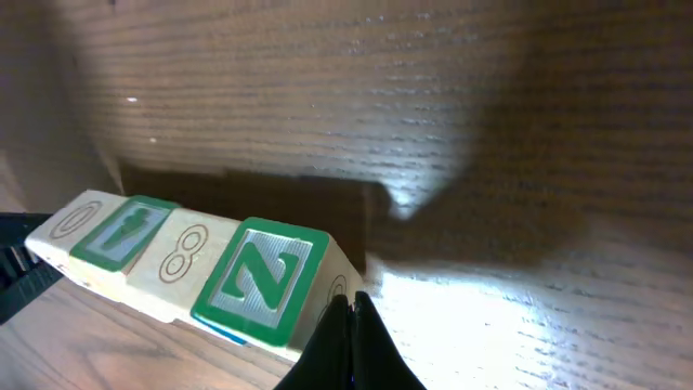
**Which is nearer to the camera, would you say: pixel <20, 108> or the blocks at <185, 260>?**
the blocks at <185, 260>

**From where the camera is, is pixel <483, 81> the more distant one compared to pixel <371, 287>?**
no

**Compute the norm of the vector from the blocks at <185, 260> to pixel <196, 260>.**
0.4 cm

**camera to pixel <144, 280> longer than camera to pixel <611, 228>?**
yes

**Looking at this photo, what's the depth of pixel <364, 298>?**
8.6 cm

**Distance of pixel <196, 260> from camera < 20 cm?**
yes

